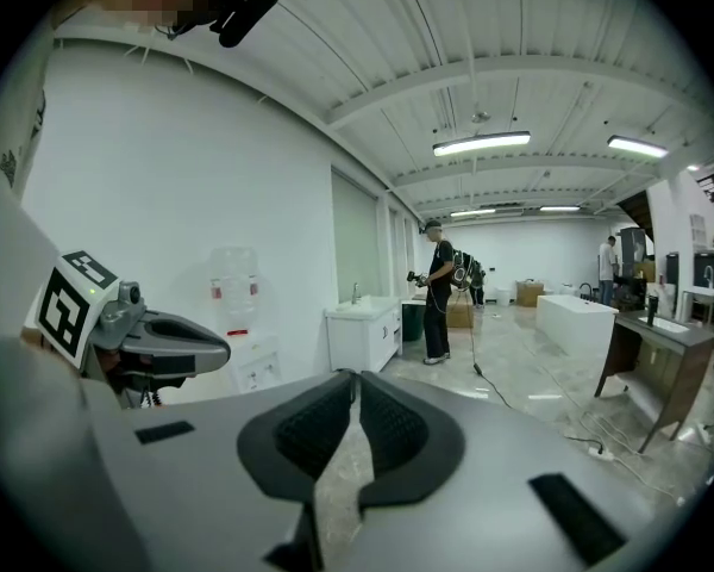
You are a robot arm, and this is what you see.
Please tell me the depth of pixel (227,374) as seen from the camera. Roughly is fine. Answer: Somewhere near 32 in.
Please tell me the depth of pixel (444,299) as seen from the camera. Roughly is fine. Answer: Somewhere near 80 in.
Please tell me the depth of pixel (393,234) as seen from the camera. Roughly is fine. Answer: Somewhere near 160 in.
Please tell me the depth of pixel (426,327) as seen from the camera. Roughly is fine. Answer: Somewhere near 83 in.
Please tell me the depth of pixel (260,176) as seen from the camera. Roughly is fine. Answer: Somewhere near 46 in.
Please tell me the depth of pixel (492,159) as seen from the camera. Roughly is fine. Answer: Somewhere near 88 in.
